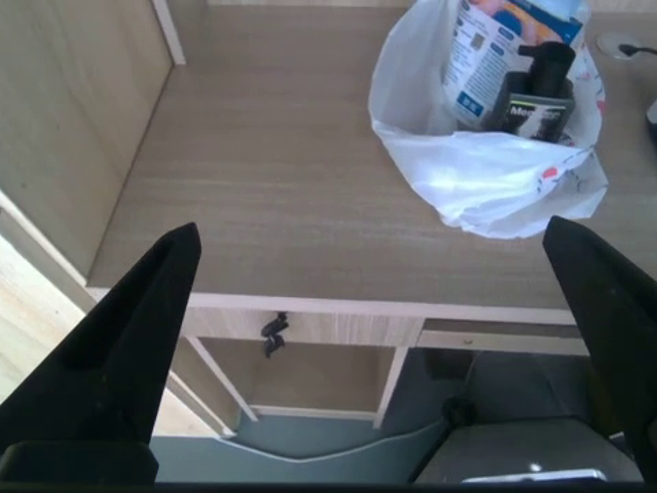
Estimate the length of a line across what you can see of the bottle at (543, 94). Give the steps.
True span ≈ 6.6 cm
Edge pixels: (504, 78), (574, 107)
Span in the image = √((574 − 504)² + (107 − 78)²) = 76 px
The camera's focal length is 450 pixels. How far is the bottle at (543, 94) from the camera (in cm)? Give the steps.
Depth = focal length × true span / span in the image = 450 × 6.6 / 76 = 39.1 cm
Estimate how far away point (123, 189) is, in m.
0.469
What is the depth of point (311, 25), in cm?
63.4
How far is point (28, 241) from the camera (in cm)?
34.1
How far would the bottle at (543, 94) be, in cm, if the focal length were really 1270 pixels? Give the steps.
Depth = focal length × true span / span in the image = 1270 × 6.6 / 76 = 110.3 cm
